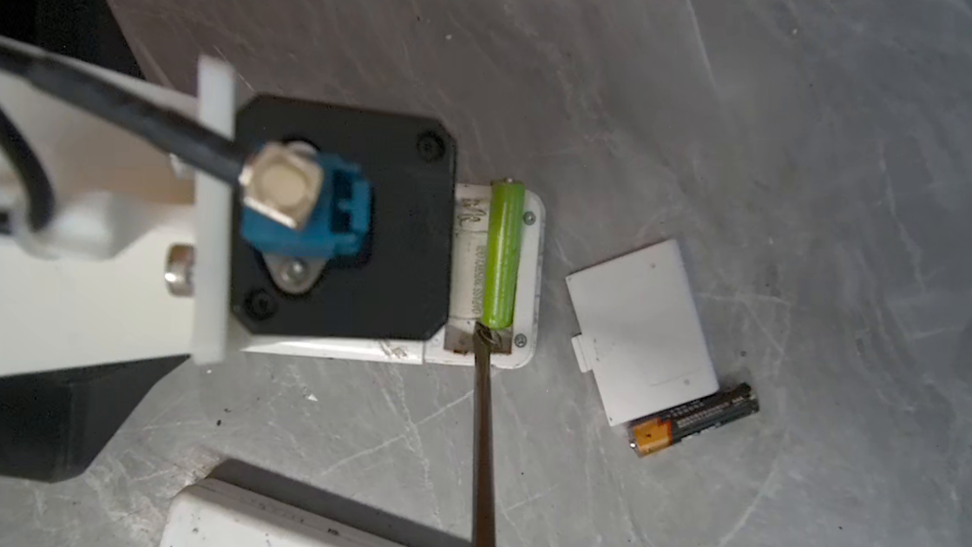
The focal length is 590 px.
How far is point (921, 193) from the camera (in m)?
0.198
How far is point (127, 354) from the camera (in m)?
0.090
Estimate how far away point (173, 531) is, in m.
0.188
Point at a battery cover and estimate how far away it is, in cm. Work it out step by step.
Position in the image: (640, 319)
Edges: (613, 258), (663, 409)
Span in the image = √((663 - 613)² + (409 - 258)²) = 159 px
True span ≈ 5.0 cm
Depth = focal length × true span / span in the image = 590 × 5.0 / 159 = 18.6 cm
